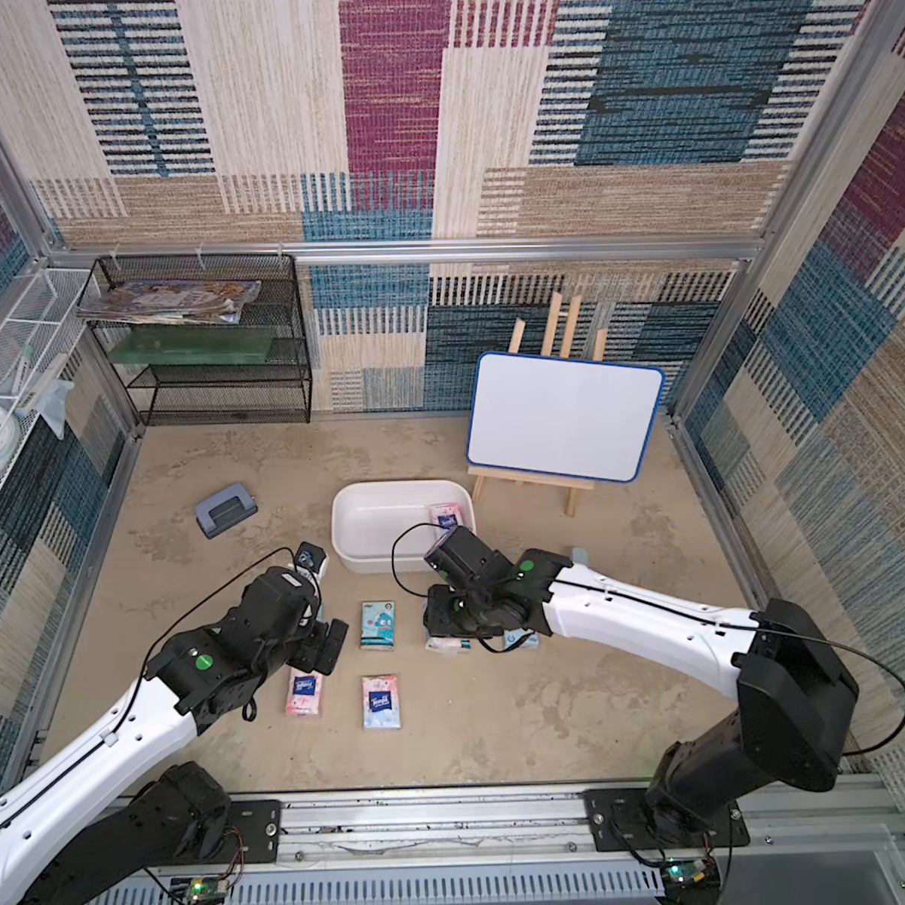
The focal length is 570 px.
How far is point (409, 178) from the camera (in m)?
0.880
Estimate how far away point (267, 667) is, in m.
0.589
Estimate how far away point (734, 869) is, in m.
0.702
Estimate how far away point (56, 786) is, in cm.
44.3
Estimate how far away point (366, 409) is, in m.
1.253
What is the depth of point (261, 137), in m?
0.827
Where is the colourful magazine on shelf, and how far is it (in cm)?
(192, 301), 87.2 cm
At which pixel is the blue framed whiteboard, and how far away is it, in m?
(526, 412), 0.954 m
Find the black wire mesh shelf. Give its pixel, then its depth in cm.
(197, 338), 109.3 cm
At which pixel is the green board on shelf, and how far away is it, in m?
(135, 344), 1.031 m
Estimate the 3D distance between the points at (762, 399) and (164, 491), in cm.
111.2
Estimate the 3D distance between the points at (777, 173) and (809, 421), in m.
0.387
